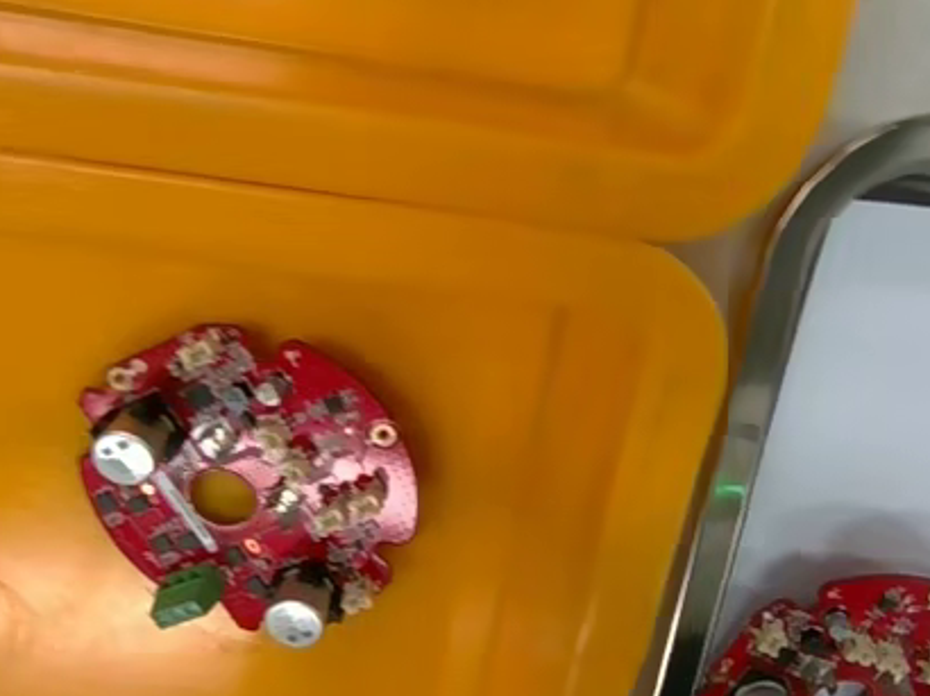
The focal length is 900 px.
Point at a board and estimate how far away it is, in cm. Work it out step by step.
Location: (237, 481)
Opposite edges: (178, 334), (325, 628)
Apparent size = √((325 - 178)² + (628 - 334)²) = 329 px
Actual size ≈ 8.6 cm
Distance from the camera = focal length · actual size / apparent size = 900 · 8.6 / 329 = 23.5 cm
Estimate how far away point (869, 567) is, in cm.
27.0
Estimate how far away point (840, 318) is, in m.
0.240
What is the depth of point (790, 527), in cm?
26.3
